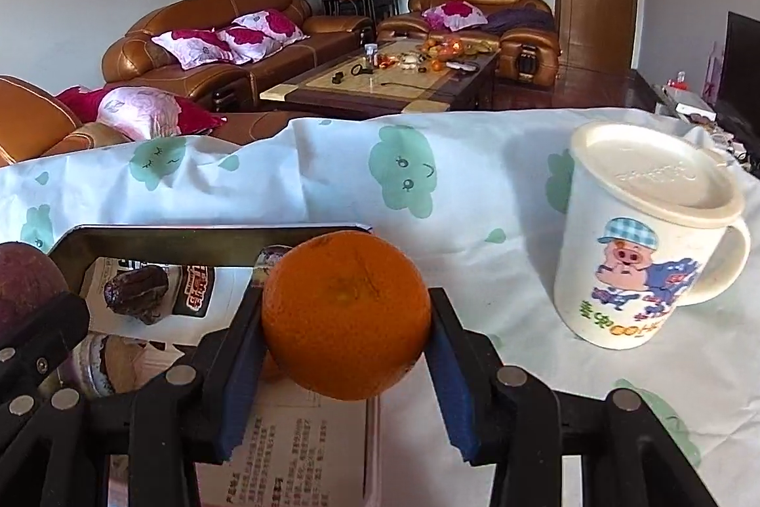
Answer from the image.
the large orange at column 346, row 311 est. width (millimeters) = 45
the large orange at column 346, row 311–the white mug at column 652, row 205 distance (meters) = 0.13
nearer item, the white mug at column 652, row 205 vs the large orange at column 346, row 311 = large orange
